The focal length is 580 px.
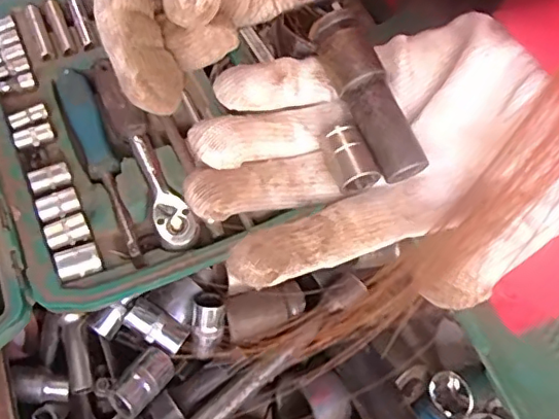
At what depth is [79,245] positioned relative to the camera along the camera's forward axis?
13.19 inches

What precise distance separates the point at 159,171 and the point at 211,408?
149mm

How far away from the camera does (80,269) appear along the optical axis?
327 mm

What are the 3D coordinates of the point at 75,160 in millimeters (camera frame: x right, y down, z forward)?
(-131, -32, 359)

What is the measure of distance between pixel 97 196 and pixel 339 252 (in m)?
0.18

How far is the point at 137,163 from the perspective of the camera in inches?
14.44

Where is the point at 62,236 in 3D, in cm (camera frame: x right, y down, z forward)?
(-12.9, 1.6, 33.3)

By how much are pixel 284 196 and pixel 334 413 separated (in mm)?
171

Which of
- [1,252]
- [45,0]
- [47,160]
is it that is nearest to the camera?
[1,252]

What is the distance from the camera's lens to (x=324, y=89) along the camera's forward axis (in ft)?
0.86

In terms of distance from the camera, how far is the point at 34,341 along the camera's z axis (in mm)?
365

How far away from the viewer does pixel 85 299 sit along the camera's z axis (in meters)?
0.32

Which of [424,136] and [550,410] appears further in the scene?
[550,410]

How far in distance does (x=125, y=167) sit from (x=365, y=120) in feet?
0.60

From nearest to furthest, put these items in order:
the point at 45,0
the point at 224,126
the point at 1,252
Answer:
the point at 224,126 < the point at 1,252 < the point at 45,0

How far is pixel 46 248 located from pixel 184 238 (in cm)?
8.1

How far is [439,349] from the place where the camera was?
16.29 inches

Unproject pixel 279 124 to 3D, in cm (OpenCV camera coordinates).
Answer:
(-0.1, -3.6, 24.6)

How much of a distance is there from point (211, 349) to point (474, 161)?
0.686 feet

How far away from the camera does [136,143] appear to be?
36.9 cm

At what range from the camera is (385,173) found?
0.24m

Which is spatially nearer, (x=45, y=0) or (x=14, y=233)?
(x=14, y=233)

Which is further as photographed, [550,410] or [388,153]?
[550,410]
